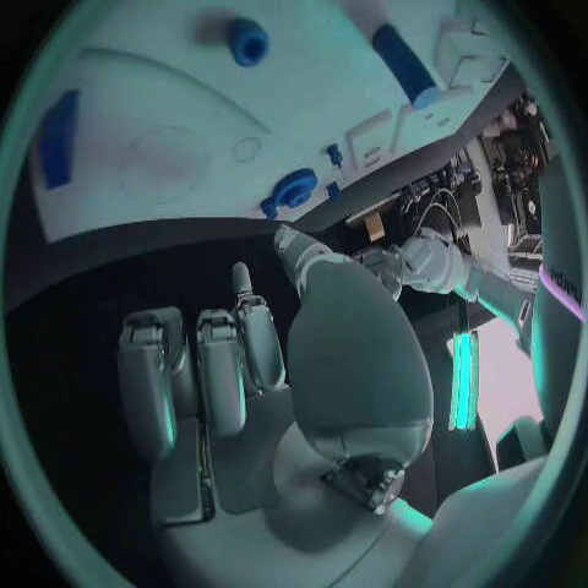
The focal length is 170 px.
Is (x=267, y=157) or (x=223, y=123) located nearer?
(x=223, y=123)

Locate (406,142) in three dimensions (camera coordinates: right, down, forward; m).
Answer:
(0.179, -0.184, 0.175)

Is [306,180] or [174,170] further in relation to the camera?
[306,180]

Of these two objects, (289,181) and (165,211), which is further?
(289,181)

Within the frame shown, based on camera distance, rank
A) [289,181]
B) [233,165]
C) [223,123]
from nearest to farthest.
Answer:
[223,123] → [233,165] → [289,181]

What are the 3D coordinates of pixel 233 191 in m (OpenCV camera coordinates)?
(-0.058, -0.086, 0.158)

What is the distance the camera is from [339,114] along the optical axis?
10.7cm

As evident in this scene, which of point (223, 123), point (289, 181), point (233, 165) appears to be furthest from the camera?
point (289, 181)

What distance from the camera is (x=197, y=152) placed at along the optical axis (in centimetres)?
8.9

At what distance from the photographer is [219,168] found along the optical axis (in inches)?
4.59

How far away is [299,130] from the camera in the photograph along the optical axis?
4.46 inches

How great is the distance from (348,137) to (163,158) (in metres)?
0.17

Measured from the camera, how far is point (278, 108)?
3.31 inches

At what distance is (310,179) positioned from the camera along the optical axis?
0.609ft

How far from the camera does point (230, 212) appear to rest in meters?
0.20

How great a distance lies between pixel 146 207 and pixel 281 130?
0.398 ft

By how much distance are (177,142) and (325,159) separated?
0.17 m

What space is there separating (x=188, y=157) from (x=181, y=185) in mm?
28

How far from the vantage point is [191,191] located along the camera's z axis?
0.402 feet

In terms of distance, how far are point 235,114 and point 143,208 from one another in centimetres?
9.7

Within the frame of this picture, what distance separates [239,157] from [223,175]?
0.072ft

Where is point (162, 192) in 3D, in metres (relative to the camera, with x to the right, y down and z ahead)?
(-0.101, -0.065, 0.102)

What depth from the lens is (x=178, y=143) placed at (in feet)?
0.24
